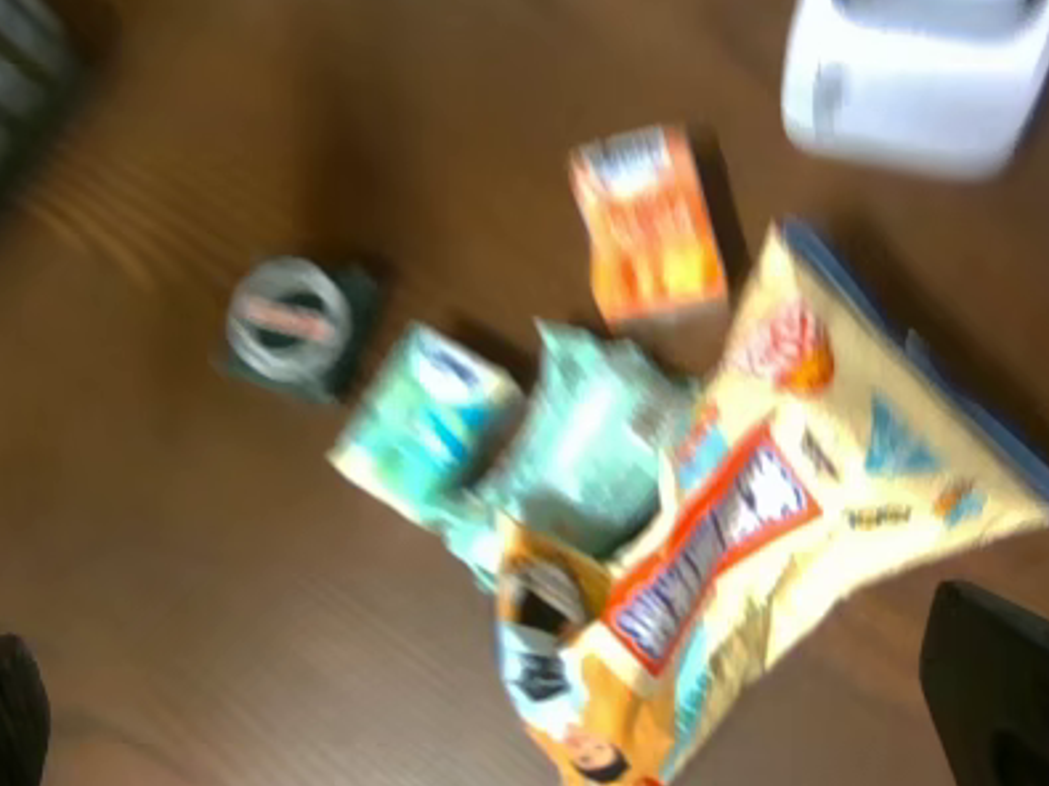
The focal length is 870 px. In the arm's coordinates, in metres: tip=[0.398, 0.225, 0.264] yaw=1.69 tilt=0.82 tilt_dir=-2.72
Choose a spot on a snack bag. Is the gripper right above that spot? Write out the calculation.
Snack bag: pixel (843, 476)
Where the gripper would land: (642, 684)
Error right in the picture ~ 0.068 m
Error up in the picture ~ 0.064 m
Picture right, in the arm's axes = (cos(yaw), sin(yaw)) = (cos(1.69), sin(1.69)) = (-0.119, 0.993)
Picture up, in the arm's axes = (-sin(yaw), cos(yaw)) = (-0.993, -0.119)
Move = error right * picture right + error up * picture up = 0.068 * (-0.119, 0.993) + 0.064 * (-0.993, -0.119) = (-0.072, 0.060) m
New position = tip + move = (0.398, 0.225) + (-0.072, 0.060) = (0.326, 0.285) m
Distance to move = sqrt((-0.072)**2 + 0.060**2) = 0.094 m
Lined up (within 0.02 m)? 0.094 >= 0.02, so no
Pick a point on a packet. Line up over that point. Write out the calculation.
Packet: pixel (442, 396)
Where the gripper would land: (642, 684)
Error right in the picture ~ -0.079 m
Error up in the picture ~ 0.113 m
Picture right, in the arm's axes = (cos(yaw), sin(yaw)) = (cos(1.69), sin(1.69)) = (-0.119, 0.993)
Picture up, in the arm's axes = (-sin(yaw), cos(yaw)) = (-0.993, -0.119)
Move = error right * picture right + error up * picture up = -0.079 * (-0.119, 0.993) + 0.113 * (-0.993, -0.119) = (-0.103, -0.092) m
New position = tip + move = (0.398, 0.225) + (-0.103, -0.092) = (0.295, 0.133) m
Distance to move = sqrt((-0.103)**2 + (-0.092)**2) = 0.138 m
Already lined up (within 0.02 m)? 0.138 >= 0.02, so no
